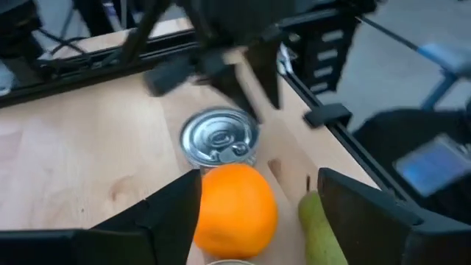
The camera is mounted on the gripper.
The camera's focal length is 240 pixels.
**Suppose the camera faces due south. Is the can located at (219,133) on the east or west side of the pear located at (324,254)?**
east

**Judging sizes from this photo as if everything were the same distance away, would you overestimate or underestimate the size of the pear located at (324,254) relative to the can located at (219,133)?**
overestimate

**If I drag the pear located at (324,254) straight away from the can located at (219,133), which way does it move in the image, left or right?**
right

